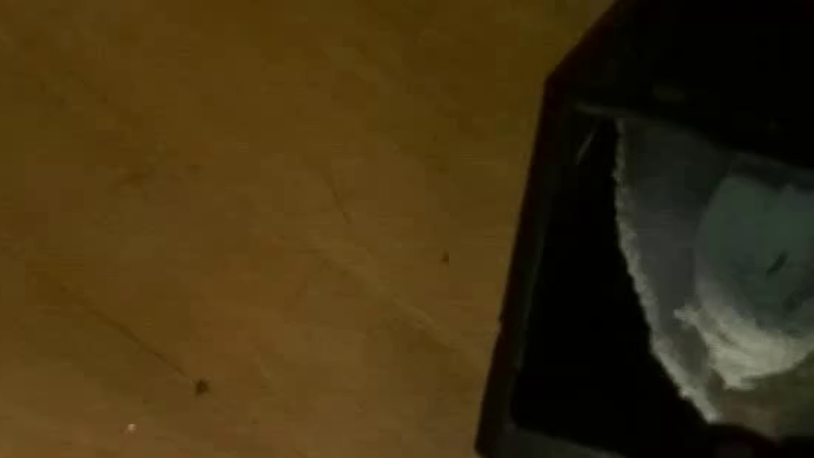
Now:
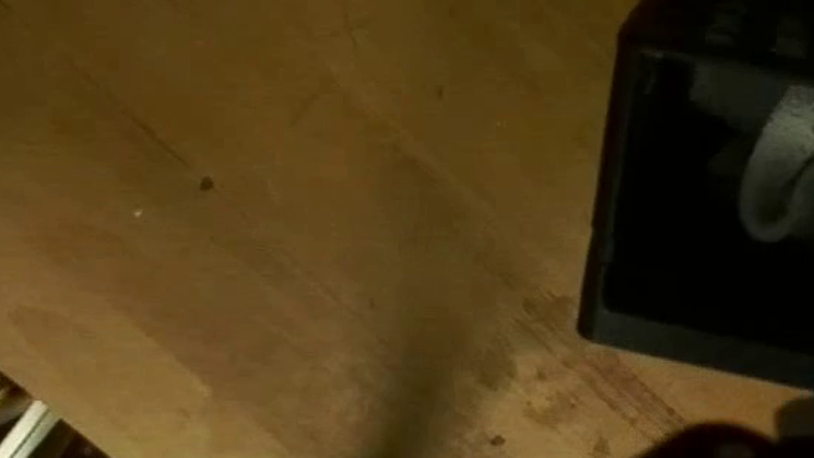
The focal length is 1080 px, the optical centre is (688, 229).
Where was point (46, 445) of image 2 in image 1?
out of view
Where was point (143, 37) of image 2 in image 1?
[115, 237]
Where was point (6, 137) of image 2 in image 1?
out of view
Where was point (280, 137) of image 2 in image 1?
[275, 326]
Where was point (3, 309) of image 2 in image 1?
out of view
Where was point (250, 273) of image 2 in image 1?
out of view
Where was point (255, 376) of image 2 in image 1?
out of view
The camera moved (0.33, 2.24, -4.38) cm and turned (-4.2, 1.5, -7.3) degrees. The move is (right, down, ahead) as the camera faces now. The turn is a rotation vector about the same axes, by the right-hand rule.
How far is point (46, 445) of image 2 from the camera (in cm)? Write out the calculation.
In image 1: out of view, so can't triangulate
Depth ≈ 153.6 cm
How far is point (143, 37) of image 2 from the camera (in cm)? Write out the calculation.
In image 1: (115, 237)
Lens distortion: small
With the camera's turn undone = (115, 237) rotated by (4.2, -1.5, 7.3) degrees = (84, 81)
Parallax in x = 84 - 143 = -59 px
Pixels from centre = 84 - 688 = -604 px
Depth = (focal length * move right - pixels from centre * move ahead) / parallax = (1080 * 0.33 - (-604) * (-4.38)) / (-59) = (356.4 - 2645.52) / (-59) = -2289.12 / (-59) = 38.8 cm
